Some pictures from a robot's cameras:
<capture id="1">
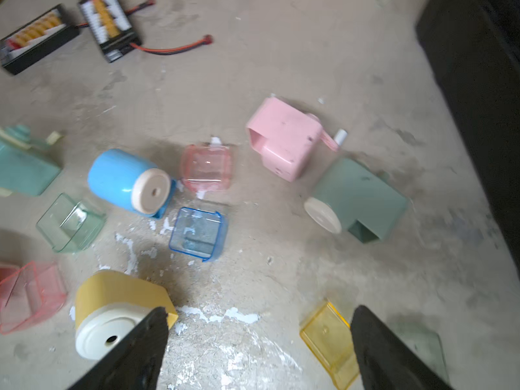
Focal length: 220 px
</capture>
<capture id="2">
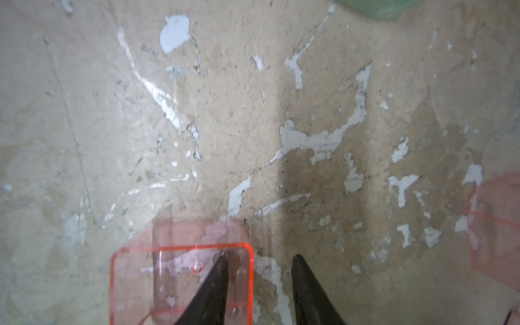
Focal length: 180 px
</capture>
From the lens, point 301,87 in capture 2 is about 9.7 centimeters away.
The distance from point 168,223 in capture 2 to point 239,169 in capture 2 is 4.5 centimeters.
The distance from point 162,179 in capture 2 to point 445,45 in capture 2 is 17.7 centimeters.
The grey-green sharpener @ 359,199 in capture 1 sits 22.1 centimeters from the camera.
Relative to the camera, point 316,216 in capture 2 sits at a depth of 10.7 centimeters.
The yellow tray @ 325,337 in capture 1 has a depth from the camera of 24.3 centimeters.
